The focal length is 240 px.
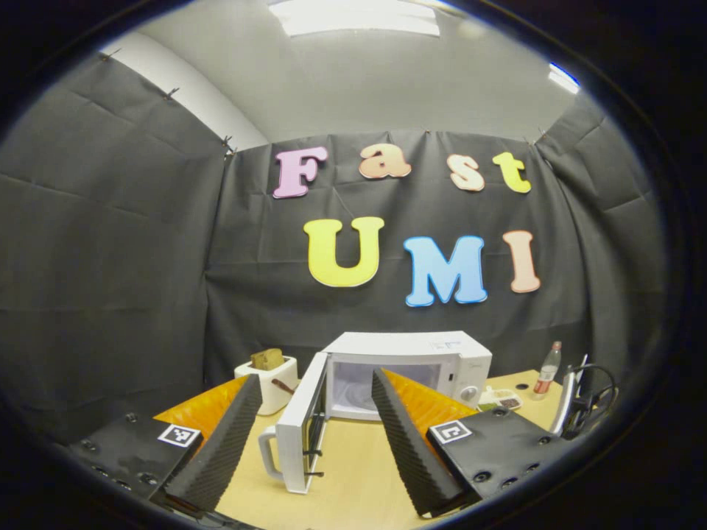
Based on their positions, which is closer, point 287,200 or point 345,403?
point 345,403

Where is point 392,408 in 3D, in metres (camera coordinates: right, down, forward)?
(0.023, 0.082, 0.098)

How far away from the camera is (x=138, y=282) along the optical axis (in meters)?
0.596

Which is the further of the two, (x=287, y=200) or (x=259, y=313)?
(x=287, y=200)

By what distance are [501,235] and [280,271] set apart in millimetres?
1048

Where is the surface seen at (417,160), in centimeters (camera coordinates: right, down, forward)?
(34.3, -58.8, 105.1)

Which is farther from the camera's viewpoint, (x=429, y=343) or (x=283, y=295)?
(x=283, y=295)

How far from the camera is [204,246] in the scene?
0.978m

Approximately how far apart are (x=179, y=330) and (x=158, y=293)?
0.208 metres

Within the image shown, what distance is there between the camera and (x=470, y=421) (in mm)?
68

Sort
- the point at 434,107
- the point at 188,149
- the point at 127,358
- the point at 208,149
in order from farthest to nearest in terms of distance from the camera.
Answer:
1. the point at 434,107
2. the point at 208,149
3. the point at 188,149
4. the point at 127,358

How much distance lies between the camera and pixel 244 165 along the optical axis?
3.893 ft

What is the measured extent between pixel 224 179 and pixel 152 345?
1.081 m

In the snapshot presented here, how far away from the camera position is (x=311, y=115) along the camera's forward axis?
2179mm

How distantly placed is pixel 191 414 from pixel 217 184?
1.386 m

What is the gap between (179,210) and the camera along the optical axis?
0.826 m

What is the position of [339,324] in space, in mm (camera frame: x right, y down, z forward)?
(-54, 276, 938)

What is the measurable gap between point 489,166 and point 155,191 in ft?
5.334

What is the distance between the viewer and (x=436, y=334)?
71.9cm

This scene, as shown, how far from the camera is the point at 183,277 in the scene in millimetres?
827

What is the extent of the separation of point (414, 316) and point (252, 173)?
3.918 feet

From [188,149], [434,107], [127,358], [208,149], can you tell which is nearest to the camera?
[127,358]

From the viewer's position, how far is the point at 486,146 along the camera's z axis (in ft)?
3.444
